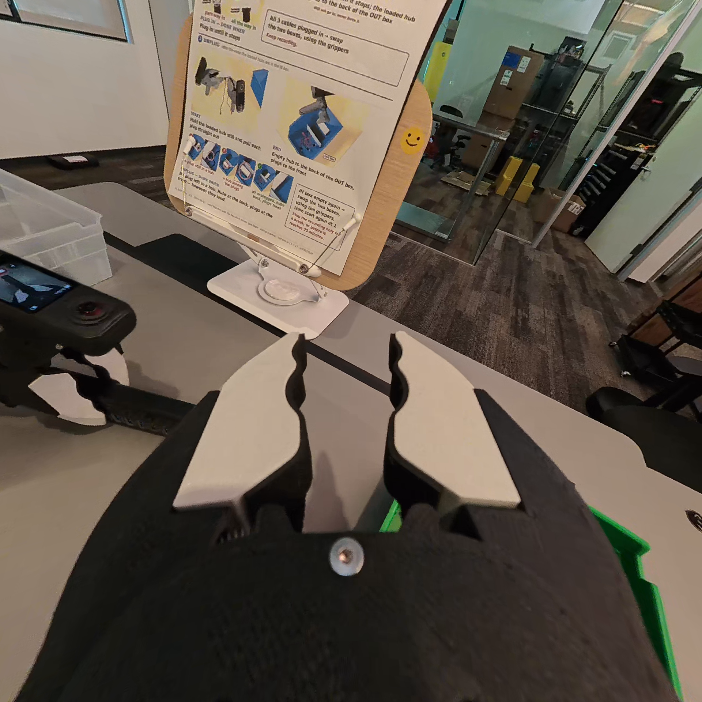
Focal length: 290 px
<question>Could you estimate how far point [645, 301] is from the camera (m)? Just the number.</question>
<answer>2.93</answer>
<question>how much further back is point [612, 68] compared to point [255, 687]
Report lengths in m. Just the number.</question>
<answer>3.87</answer>
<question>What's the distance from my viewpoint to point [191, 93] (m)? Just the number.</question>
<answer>0.38</answer>
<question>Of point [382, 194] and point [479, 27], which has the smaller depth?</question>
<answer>point [382, 194]</answer>
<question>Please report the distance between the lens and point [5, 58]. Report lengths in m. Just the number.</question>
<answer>1.84</answer>
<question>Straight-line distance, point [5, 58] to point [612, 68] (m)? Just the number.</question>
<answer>6.29</answer>
